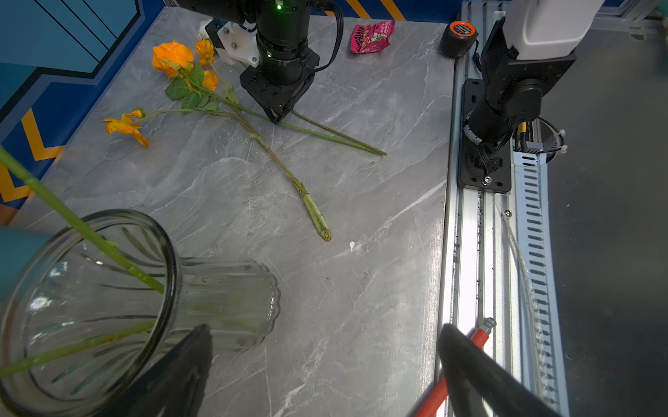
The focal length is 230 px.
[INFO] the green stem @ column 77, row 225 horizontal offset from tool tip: 14 cm to the left.
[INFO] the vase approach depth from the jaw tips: 4 cm.
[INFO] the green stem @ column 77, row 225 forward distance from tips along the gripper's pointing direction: 6 cm.
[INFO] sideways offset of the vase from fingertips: 15 cm to the left.
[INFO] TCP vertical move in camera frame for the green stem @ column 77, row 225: Up.
